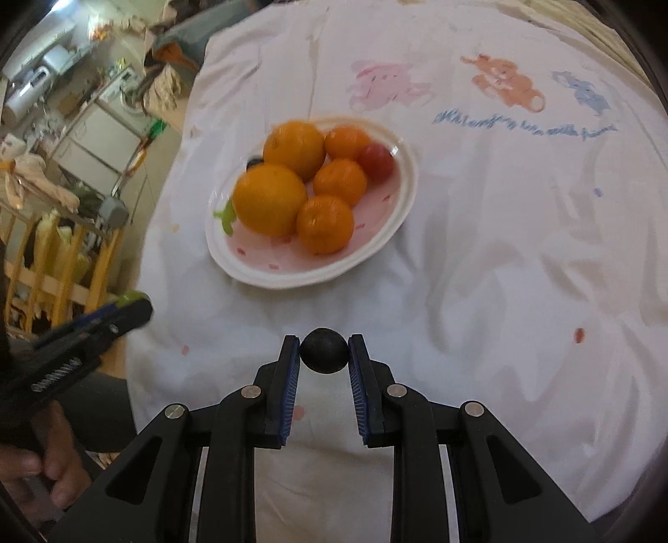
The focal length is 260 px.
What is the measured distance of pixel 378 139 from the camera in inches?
8.31

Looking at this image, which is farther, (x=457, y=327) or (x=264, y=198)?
(x=264, y=198)

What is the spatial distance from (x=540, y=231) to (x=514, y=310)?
7.2cm

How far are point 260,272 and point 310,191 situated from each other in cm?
8.8

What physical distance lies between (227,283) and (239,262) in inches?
1.00

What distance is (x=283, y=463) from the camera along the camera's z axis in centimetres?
14.3

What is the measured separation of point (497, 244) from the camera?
15.4 centimetres

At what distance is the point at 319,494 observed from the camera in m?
0.125

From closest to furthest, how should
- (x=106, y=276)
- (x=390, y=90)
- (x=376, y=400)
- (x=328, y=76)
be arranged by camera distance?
(x=376, y=400)
(x=390, y=90)
(x=328, y=76)
(x=106, y=276)

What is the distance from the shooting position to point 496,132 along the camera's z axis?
179 millimetres

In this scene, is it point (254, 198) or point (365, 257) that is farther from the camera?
point (254, 198)

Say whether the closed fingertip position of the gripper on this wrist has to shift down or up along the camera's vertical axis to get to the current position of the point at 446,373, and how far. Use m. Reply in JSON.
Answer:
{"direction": "down", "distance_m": 0.021}

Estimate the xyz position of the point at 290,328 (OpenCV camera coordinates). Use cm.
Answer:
(-2.5, 3.7, 19.0)

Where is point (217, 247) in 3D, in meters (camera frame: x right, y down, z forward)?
(-0.094, -0.027, 0.214)

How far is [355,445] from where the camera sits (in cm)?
13.3

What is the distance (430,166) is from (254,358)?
21.4 centimetres

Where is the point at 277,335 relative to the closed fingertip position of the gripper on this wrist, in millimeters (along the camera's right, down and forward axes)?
(-36, 7, 61)

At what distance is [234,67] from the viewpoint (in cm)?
35.6

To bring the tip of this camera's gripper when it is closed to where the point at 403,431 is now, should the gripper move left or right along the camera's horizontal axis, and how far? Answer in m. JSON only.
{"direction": "right", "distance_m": 0.021}

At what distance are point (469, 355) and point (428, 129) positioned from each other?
0.204 metres

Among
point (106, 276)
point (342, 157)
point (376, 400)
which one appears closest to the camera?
point (376, 400)

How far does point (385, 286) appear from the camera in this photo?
0.181 meters

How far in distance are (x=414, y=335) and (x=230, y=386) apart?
0.469ft

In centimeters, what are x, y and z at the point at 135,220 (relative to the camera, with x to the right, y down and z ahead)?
(-123.5, -37.9, 132.9)

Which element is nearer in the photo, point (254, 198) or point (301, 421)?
point (301, 421)

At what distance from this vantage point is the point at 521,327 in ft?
0.418

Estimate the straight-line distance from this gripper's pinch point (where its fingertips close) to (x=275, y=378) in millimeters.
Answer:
47
